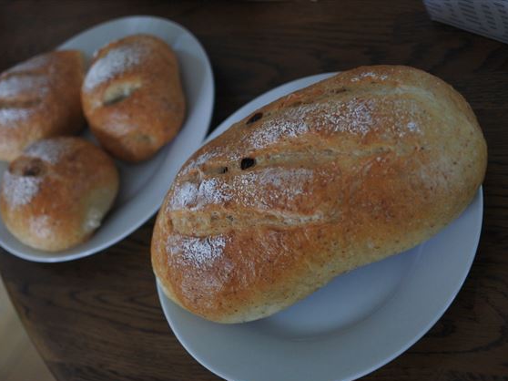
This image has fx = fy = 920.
How far away from the viewer does the large white plate seen at 133,177 sit? Give it in inches.
Answer:
30.8 inches
Which object lies further away from the lens, the spot at 121,278 or the spot at 433,290?
Answer:
The spot at 121,278
Tell me how far it is between the spot at 121,278 and the spot at 287,54. Give it in inches.
Answer:
8.9 inches
Camera-to-spot at 283,29 range? Give it in inches.
Answer:
30.2 inches
